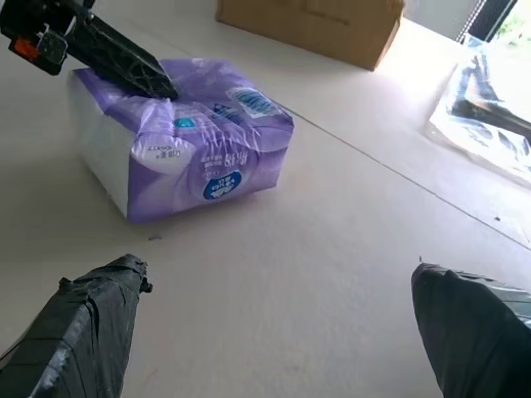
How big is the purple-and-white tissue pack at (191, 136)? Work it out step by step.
Actual span ≈ 13.8 cm
Edge pixels: (80, 149), (292, 125)
Span in pixels = √((292 − 80)² + (149 − 125)²) = 213 px
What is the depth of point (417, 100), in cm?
47.2
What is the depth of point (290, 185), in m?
0.311
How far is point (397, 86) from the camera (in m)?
0.490
